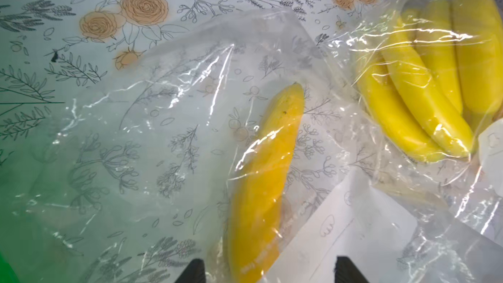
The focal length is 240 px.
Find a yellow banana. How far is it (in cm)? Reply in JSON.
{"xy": [387, 109], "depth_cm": 22.0}
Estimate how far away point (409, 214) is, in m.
0.22
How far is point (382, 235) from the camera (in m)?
0.21
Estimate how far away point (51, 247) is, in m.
0.15
